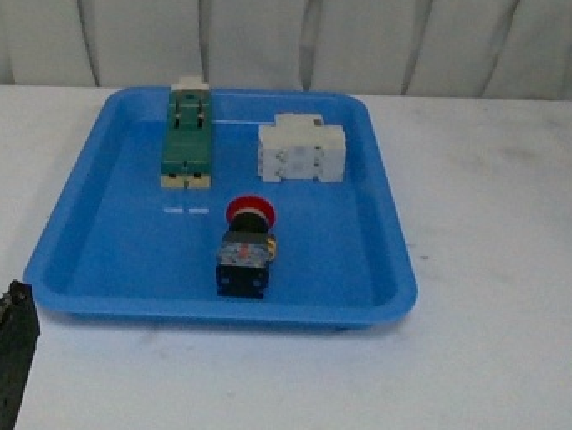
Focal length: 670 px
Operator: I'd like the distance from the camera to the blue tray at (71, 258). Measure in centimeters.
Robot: About 49.0 centimeters
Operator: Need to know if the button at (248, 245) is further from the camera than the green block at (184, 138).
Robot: Nope
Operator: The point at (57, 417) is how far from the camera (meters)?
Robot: About 0.397 meters
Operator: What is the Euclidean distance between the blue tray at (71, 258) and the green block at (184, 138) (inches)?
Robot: About 6.6 inches
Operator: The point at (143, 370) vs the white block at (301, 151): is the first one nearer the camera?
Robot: Yep
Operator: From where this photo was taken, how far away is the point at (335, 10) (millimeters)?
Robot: About 685 millimeters
